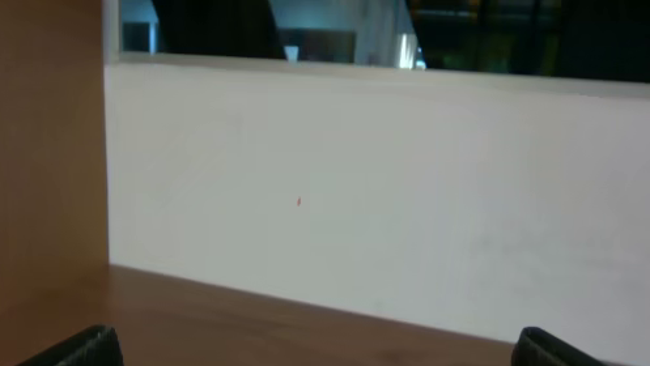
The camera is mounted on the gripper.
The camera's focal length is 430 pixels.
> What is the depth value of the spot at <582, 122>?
55.4 centimetres
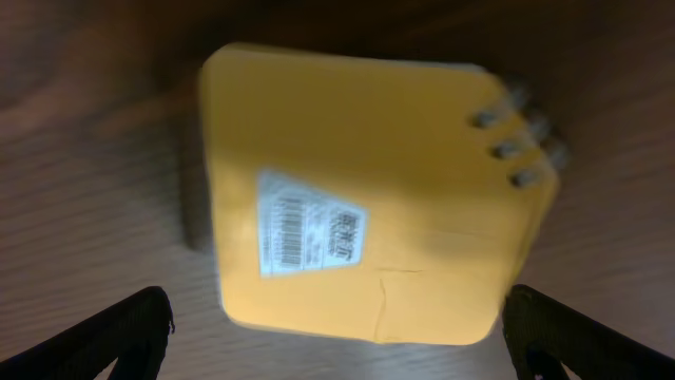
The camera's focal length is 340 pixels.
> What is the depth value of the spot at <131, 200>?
10.0 centimetres
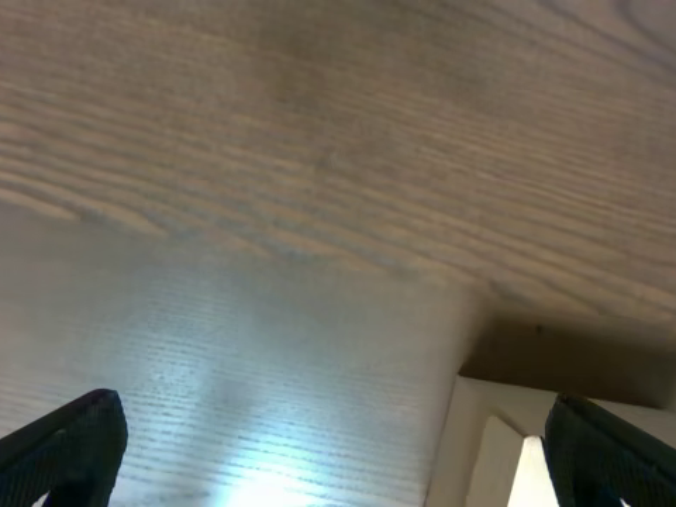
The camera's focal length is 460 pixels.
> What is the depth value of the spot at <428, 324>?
34.9 centimetres
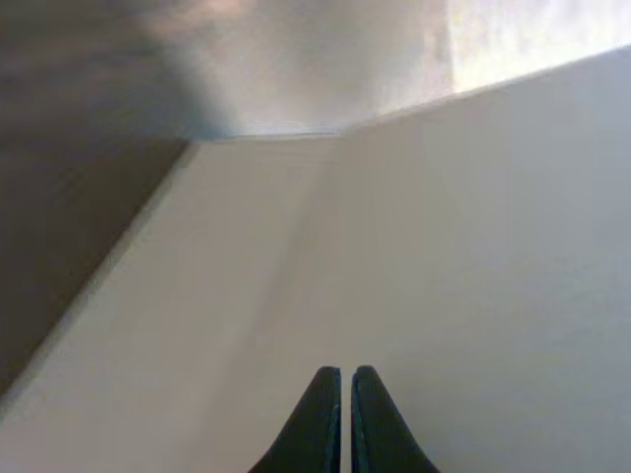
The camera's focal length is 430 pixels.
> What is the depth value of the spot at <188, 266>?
17.6 centimetres
